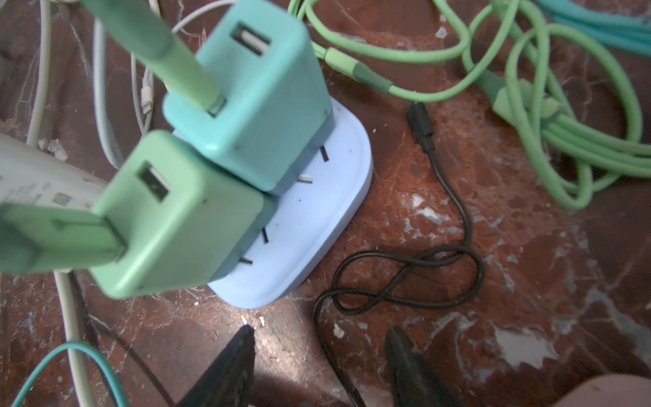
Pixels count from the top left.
Pretend the robot grabs the blue socket cube located at 316,225 and brings it to the green charger located at 175,219. Does the gripper carry it left or right in the frame?
Options: right | left

left

Is the gripper to the left or right of the teal charger located at 261,105 in the image?
Options: right | left

right

Looking from the blue socket cube located at 316,225 in the image, is the teal charger located at 261,105 up or down?
Options: down | up

up

Compared with the green charger located at 175,219, is the teal charger located at 261,105 down or up in the picture?
Options: down | up

up

Answer farther or closer: relative to the camera, which way must the blue socket cube located at 316,225 move to reach the teal charger located at 261,105?
Options: closer | farther

closer

